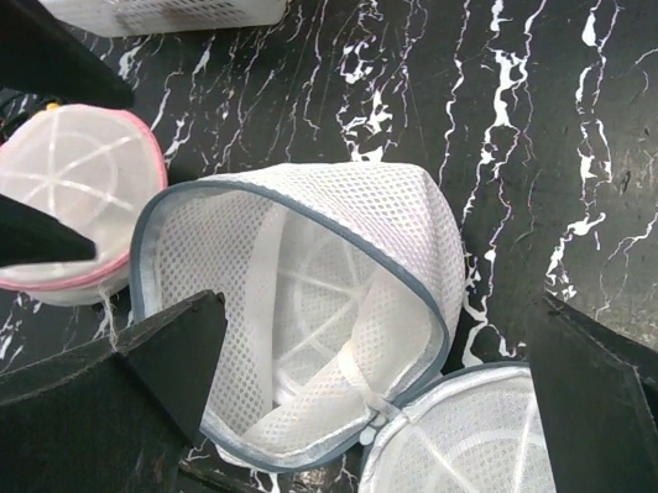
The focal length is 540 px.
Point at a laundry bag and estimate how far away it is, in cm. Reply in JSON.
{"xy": [308, 257], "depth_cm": 37.2}
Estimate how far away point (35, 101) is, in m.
0.647
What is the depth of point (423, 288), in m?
0.257
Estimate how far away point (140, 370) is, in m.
0.099
